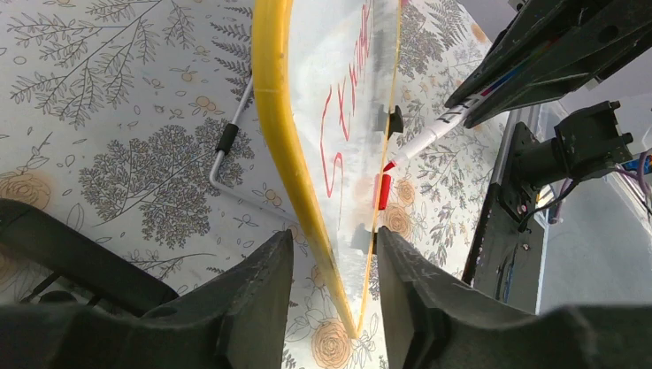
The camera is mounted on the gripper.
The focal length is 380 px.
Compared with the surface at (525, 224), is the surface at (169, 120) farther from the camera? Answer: no
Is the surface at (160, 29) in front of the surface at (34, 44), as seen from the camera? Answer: no
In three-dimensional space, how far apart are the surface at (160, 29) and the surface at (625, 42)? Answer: My estimate is 32.5 centimetres.
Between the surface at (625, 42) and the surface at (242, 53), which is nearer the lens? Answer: The surface at (625, 42) is closest.
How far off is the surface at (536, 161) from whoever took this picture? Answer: Its depth is about 54.5 centimetres.
